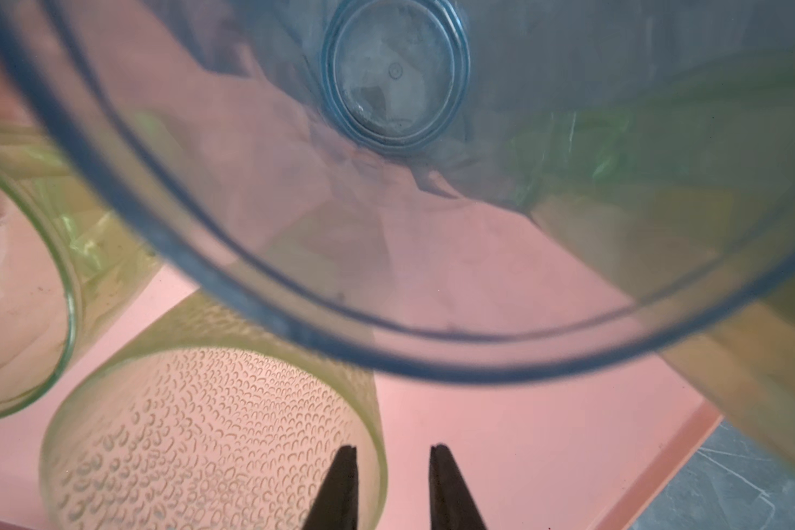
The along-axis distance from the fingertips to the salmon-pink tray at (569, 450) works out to 0.092 m.
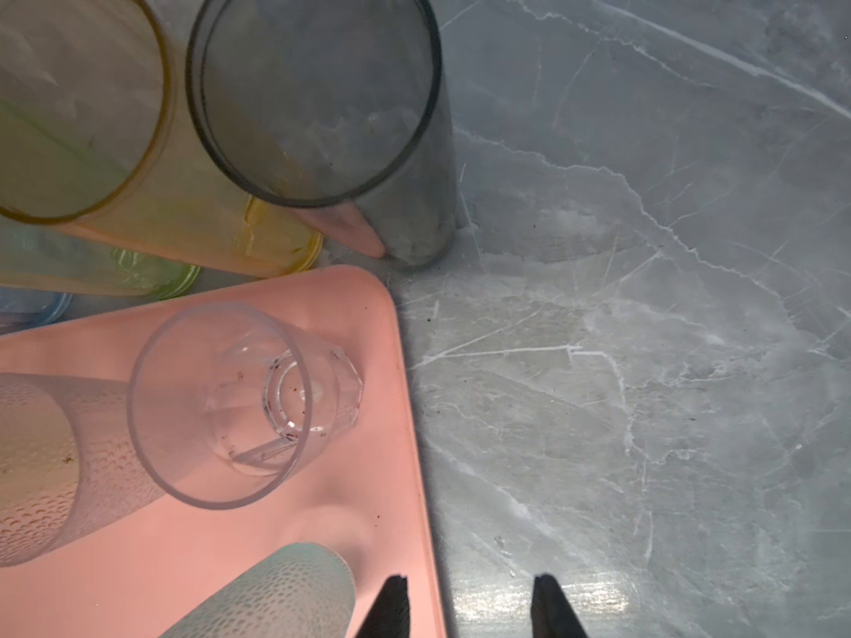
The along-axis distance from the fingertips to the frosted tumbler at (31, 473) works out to 0.075 m.
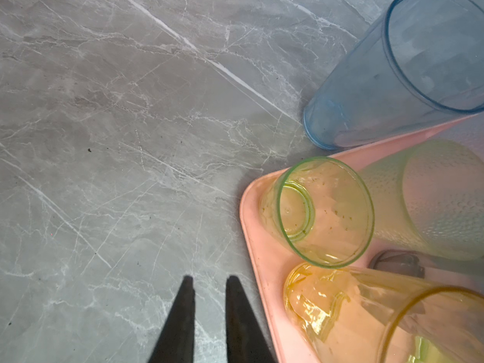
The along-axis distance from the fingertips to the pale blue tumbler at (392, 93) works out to 0.092 m.
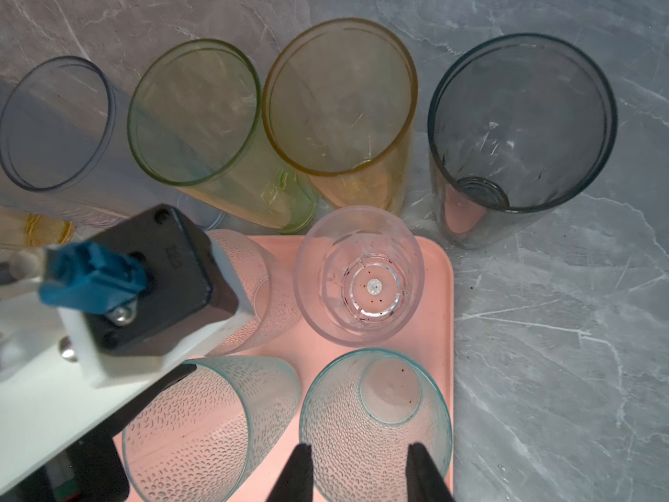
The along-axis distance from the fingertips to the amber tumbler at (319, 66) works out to 0.151 m.
